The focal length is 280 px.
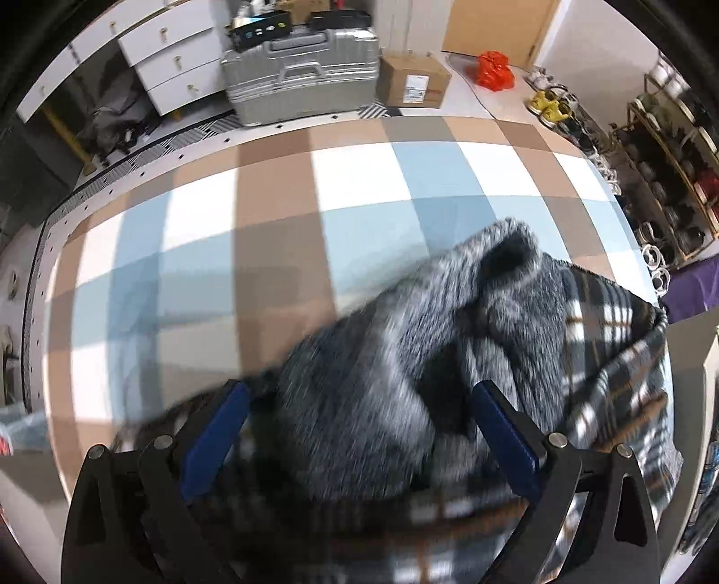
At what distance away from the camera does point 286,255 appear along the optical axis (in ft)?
0.515

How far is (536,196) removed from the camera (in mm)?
178

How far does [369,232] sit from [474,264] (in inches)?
2.94

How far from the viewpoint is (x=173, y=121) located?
2.532ft

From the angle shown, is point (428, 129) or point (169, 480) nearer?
point (169, 480)

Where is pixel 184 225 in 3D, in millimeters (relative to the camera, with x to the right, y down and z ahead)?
(-126, -57, 164)

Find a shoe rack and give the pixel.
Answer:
(674,180)

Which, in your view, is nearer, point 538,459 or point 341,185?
point 538,459

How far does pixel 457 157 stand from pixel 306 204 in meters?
0.122

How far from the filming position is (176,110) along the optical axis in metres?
0.747

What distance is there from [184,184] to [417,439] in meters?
0.236

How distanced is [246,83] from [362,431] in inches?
34.36

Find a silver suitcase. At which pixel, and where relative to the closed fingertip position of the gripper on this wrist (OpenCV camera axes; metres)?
(301, 77), offset (-0.163, -0.679, 0.440)

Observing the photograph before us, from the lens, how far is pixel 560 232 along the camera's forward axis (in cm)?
17.0

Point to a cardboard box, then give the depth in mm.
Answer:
[416,81], 653 mm

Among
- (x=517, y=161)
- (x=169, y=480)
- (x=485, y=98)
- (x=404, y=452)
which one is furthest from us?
(x=485, y=98)

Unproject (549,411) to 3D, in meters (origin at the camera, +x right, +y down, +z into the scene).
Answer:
(0.088, 0.049, 0.099)

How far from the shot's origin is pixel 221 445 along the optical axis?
0.077 meters

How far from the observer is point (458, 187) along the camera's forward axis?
17.4cm

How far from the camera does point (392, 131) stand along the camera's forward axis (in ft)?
0.620
